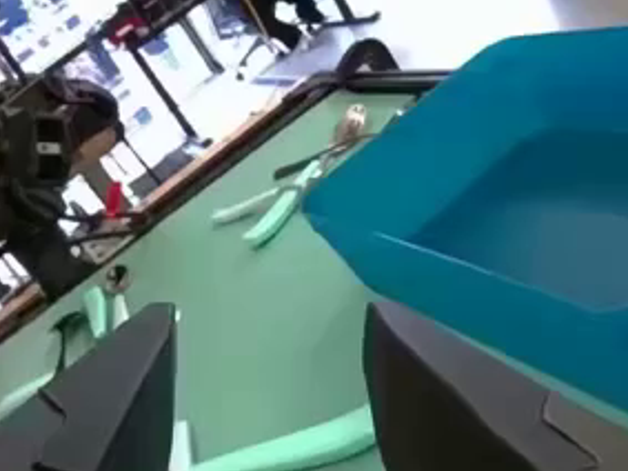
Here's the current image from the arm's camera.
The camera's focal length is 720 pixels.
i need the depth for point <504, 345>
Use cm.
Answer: Roughly 34.0 cm.
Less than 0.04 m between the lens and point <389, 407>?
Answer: No.
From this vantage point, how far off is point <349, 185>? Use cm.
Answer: 46.1 cm, roughly.
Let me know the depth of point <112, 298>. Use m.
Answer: 0.661 m or so.
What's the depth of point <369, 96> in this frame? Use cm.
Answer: It's 74.9 cm away.
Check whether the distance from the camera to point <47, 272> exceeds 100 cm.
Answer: No.
